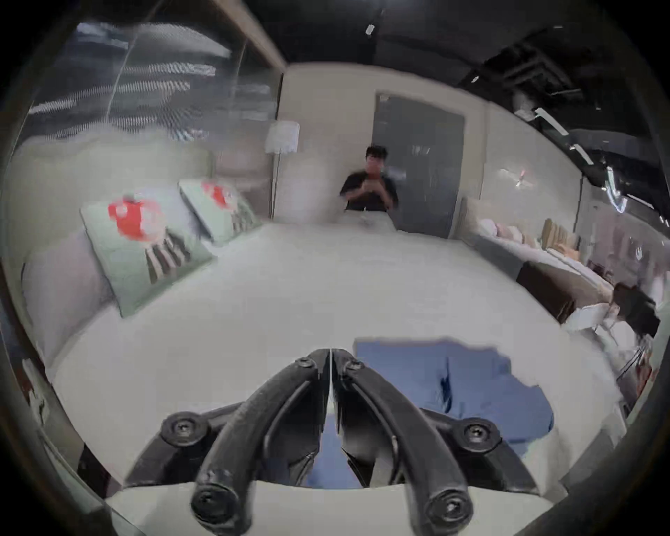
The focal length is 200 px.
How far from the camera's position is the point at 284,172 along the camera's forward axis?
102.43 inches

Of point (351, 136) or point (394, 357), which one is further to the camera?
point (351, 136)

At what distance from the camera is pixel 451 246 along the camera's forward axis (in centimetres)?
123.3

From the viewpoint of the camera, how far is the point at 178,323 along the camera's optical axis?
35.5 centimetres

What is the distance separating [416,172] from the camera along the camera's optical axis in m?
2.544

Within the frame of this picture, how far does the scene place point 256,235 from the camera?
0.985 m

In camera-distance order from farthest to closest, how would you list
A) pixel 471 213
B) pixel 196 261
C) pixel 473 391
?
pixel 471 213 → pixel 196 261 → pixel 473 391

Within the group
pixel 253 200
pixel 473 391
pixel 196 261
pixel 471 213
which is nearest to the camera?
pixel 473 391

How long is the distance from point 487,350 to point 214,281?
0.783 metres

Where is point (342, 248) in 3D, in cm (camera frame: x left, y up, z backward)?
(-3.4, 9.0, -92.1)

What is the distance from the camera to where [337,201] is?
2757 millimetres

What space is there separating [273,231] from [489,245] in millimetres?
2481

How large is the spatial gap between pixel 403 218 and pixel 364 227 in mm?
1567

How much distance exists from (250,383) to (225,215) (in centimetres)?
83.6

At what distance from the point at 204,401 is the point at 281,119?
10.548 feet

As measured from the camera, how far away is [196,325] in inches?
14.39

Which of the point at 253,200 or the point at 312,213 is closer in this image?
the point at 253,200

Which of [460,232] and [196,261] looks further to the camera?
[460,232]

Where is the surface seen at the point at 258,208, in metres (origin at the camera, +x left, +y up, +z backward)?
(0.963, 0.740, -2.283)

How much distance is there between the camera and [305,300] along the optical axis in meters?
0.512

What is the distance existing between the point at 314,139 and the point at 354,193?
1.390 m

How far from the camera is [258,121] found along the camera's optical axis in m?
1.873

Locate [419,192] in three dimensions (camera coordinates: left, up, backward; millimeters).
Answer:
(-1247, 1121, -2661)
